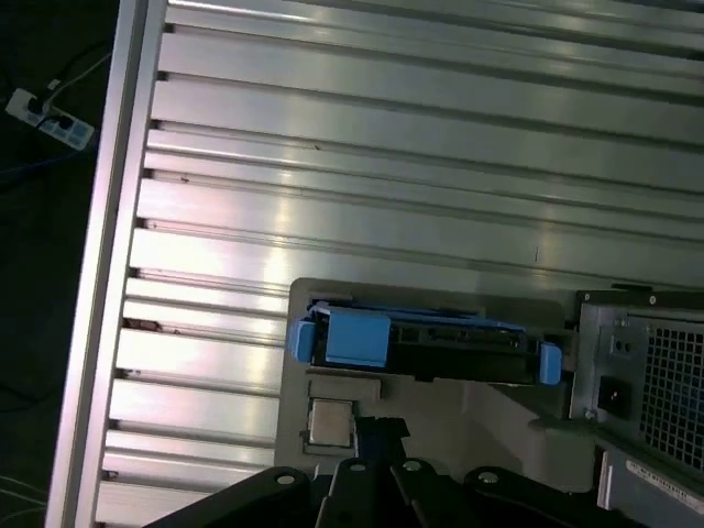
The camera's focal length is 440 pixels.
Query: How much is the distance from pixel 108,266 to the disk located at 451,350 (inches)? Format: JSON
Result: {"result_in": 11.2}
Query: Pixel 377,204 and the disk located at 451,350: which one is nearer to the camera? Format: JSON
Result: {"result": "disk located at 451,350"}
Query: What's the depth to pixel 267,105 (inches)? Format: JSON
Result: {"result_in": 13.8}
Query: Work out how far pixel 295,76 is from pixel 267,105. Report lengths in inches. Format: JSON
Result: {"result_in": 1.3}
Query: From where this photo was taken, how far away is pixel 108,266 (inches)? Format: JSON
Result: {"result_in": 13.5}
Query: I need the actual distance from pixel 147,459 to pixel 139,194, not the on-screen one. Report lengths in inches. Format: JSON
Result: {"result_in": 8.3}
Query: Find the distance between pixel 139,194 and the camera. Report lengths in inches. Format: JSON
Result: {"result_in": 13.7}
